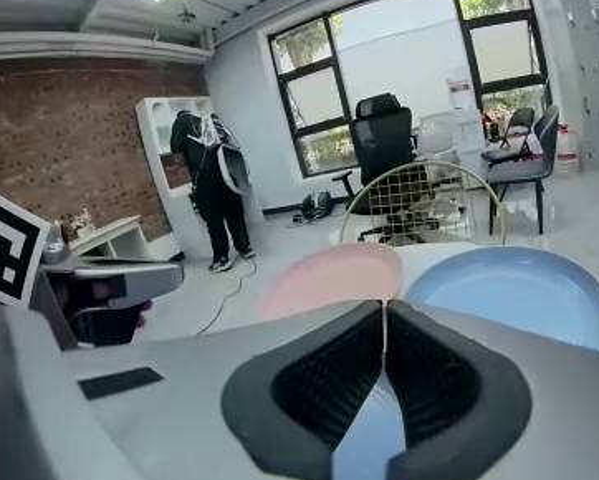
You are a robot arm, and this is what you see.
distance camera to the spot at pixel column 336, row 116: 3.09 m
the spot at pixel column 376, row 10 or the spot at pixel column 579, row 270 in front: the spot at pixel column 579, row 270
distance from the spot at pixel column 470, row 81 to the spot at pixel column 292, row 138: 2.50 m
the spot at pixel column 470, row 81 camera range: 1.71 m
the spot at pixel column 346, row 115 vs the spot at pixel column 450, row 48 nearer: the spot at pixel column 450, row 48
